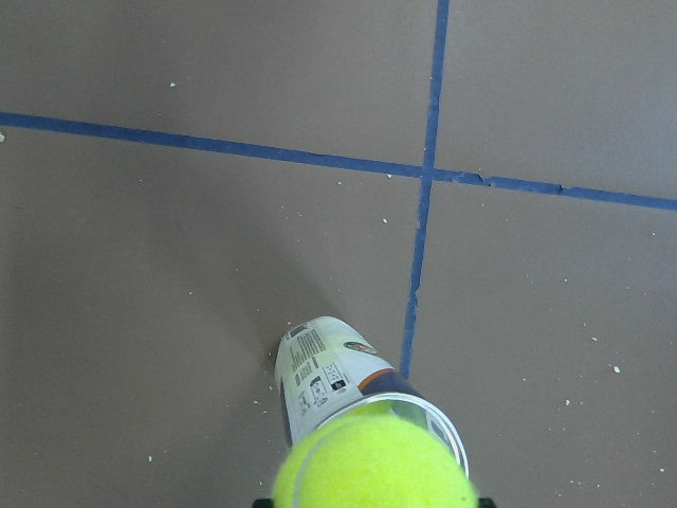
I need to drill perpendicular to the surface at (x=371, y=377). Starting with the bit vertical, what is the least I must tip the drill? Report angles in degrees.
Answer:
87
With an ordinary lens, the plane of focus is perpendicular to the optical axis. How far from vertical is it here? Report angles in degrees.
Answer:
80
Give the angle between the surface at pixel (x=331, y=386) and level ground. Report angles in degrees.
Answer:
88
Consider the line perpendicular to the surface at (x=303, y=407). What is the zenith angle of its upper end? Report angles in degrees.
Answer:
90
